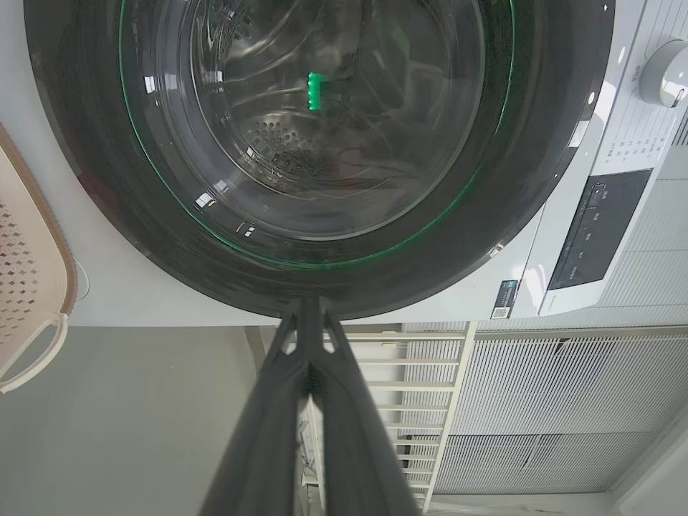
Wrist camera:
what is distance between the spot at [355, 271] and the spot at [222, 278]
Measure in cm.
About 16.8 cm.
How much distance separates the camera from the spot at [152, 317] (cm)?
About 52.2 cm.
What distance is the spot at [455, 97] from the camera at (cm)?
About 38.3 cm.
